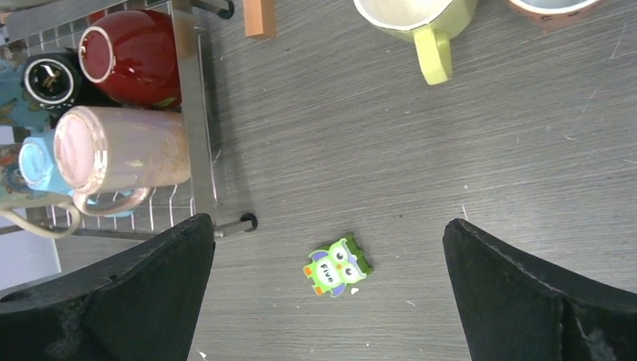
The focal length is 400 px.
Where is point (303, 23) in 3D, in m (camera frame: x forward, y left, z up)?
(0.433, 0.016, 0.173)

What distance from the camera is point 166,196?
1.855 feet

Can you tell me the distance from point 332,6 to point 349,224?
234 mm

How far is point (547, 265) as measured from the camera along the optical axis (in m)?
0.094

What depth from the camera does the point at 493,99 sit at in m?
0.350

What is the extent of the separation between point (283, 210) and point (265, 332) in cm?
16.9

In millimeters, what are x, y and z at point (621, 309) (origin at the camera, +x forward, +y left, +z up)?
(60, -48, -20)

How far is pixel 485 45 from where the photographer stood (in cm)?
34.7

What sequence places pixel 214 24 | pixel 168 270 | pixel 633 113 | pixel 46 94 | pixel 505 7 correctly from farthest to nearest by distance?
pixel 214 24
pixel 46 94
pixel 505 7
pixel 633 113
pixel 168 270

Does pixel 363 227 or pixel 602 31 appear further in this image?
pixel 363 227

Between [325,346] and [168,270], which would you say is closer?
[168,270]

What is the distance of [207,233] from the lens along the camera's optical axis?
14.5 centimetres

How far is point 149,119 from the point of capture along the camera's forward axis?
0.420 m

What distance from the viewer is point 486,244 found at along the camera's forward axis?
110mm

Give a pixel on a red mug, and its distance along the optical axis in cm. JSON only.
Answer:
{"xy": [131, 58], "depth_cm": 41.0}

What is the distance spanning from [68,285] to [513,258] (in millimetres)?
103

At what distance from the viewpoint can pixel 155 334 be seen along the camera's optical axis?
0.103m

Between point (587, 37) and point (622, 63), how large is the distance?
34mm
